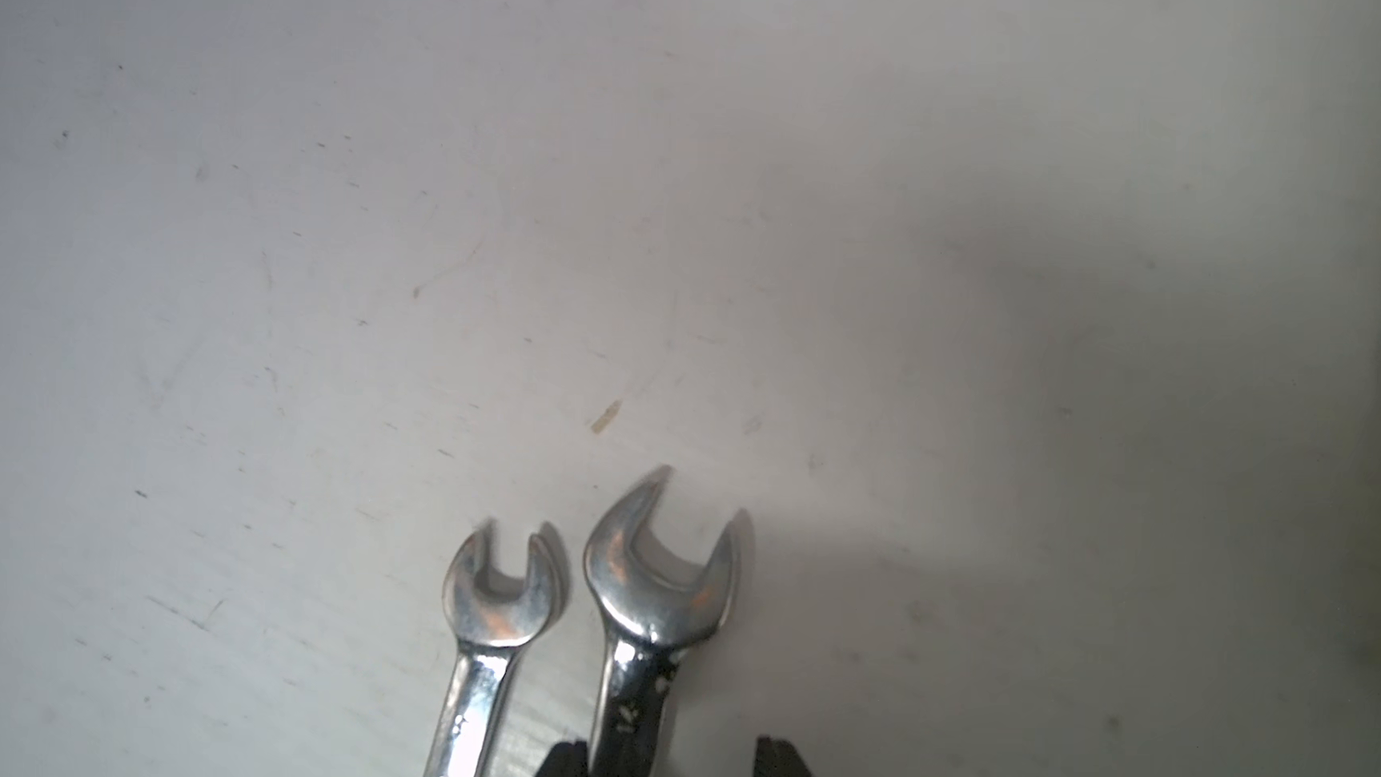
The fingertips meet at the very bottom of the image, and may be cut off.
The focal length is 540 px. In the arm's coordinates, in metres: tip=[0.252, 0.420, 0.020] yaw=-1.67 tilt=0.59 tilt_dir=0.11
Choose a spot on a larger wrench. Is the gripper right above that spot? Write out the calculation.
Larger wrench: pixel (664, 584)
Going straight down, the gripper lands at: (671, 753)
Offset right in the picture: about -0.002 m
Offset up in the picture: about 0.029 m
Picture right, in the arm's axes = (cos(yaw), sin(yaw)) = (cos(-1.67), sin(-1.67)) = (-0.099, -0.995)
Picture up, in the arm's axes = (-sin(yaw), cos(yaw)) = (0.995, -0.099)
Move = offset right * picture right + offset up * picture up = -0.002 * (-0.099, -0.995) + 0.029 * (0.995, -0.099) = (0.029, -0.001) m
New position = tip + move = (0.252, 0.420) + (0.029, -0.001) = (0.281, 0.419) m
Length of the move = sqrt(0.029^2 + (-0.001)^2) = 0.029 m
Lined up (within 0.02 m)? 0.029 >= 0.02, so no
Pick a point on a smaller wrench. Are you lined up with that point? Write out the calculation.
Smaller wrench: pixel (505, 606)
Going straight down, the gripper lands at: (671, 753)
Offset right in the picture: about -0.033 m
Offset up in the picture: about 0.025 m
Picture right, in the arm's axes = (cos(yaw), sin(yaw)) = (cos(-1.67), sin(-1.67)) = (-0.099, -0.995)
Picture up, in the arm's axes = (-sin(yaw), cos(yaw)) = (0.995, -0.099)
Move = offset right * picture right + offset up * picture up = -0.033 * (-0.099, -0.995) + 0.025 * (0.995, -0.099) = (0.028, 0.030) m
New position = tip + move = (0.252, 0.420) + (0.028, 0.030) = (0.280, 0.450) m
Length of the move = sqrt(0.028^2 + 0.030^2) = 0.041 m
Lined up (within 0.02 m)? 0.041 >= 0.02, so no
